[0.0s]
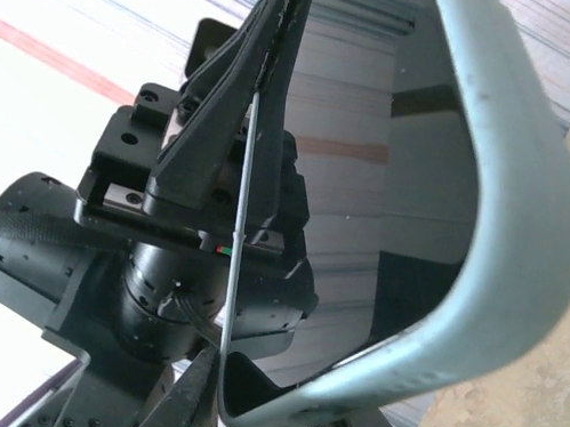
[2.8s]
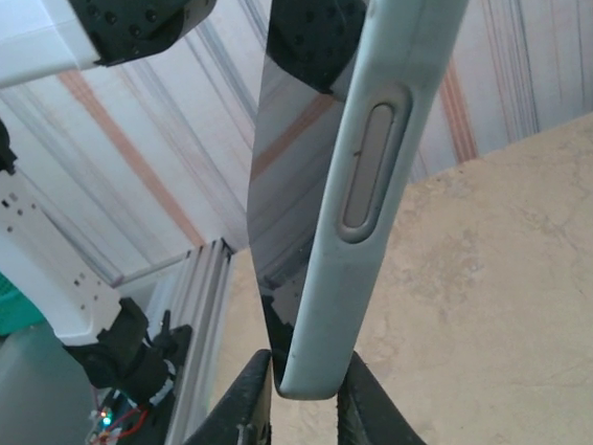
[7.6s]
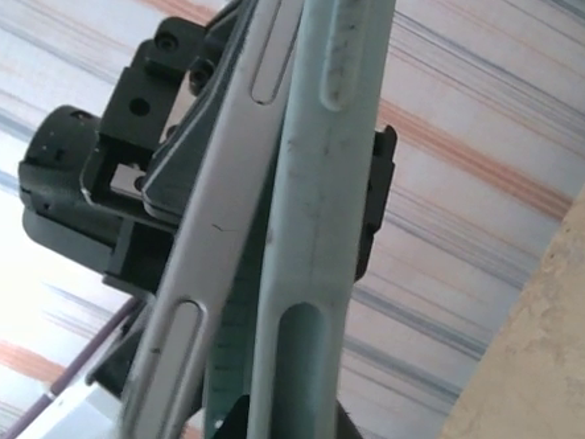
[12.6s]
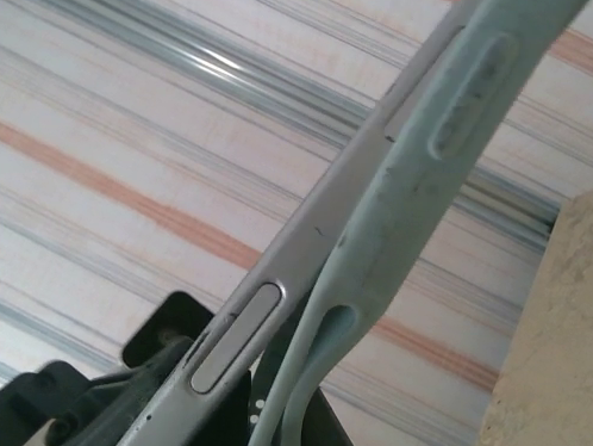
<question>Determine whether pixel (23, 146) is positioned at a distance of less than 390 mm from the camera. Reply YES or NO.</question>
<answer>NO</answer>
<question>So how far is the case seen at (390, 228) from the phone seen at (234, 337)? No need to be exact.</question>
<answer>~28 mm</answer>
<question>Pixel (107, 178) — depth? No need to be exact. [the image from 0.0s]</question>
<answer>~168 mm</answer>
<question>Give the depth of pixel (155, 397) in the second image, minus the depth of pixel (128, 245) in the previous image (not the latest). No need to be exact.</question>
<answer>288 mm</answer>
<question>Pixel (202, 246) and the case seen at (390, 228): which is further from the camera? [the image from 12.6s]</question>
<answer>Pixel (202, 246)</answer>
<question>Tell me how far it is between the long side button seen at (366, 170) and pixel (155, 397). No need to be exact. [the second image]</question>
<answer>~557 mm</answer>
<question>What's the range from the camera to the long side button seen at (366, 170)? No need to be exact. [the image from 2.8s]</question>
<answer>~62 mm</answer>
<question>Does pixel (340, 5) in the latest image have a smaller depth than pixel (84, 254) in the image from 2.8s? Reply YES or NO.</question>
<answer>YES</answer>
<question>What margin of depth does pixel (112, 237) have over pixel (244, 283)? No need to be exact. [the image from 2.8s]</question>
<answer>~153 mm</answer>
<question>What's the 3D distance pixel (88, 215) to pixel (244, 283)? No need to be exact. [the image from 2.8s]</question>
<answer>~354 mm</answer>
